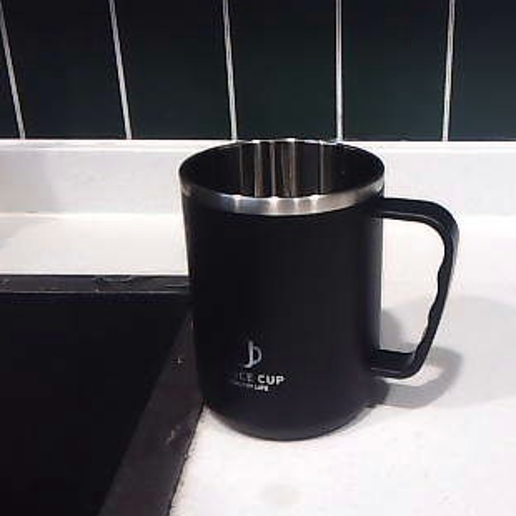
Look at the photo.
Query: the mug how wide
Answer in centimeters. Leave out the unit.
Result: 10.8
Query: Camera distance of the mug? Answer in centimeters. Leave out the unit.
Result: 29.2
